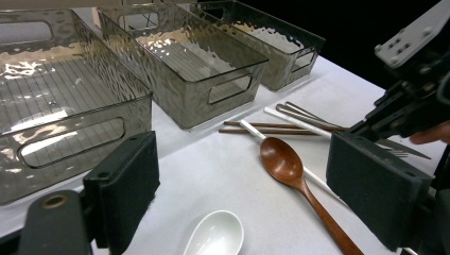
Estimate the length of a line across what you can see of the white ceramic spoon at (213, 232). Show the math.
True span ≈ 4.5 cm
Endpoints: (192, 232), (243, 232)
Span in pixels = 243 − 192 = 51 px
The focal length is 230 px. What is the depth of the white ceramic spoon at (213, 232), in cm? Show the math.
Depth = focal length × true span / span in pixels = 230 × 4.5 / 51 = 20.3 cm
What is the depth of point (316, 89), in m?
0.467
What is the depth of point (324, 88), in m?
0.475
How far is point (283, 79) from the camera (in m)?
0.422
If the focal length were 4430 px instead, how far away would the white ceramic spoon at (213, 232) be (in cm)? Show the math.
Depth = focal length × true span / span in pixels = 4430 × 4.5 / 51 = 390.9 cm
